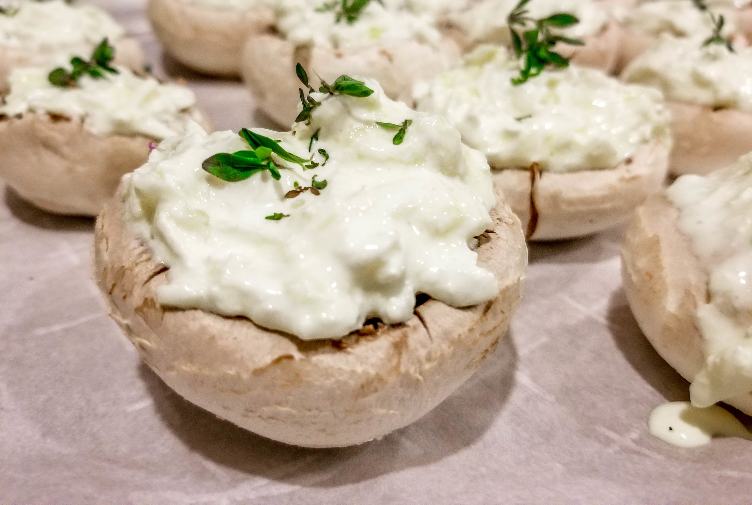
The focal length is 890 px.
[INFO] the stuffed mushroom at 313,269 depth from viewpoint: 9.8 centimetres
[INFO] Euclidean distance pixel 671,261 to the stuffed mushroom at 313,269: 5.4 centimetres
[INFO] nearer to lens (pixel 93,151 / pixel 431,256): pixel 431,256
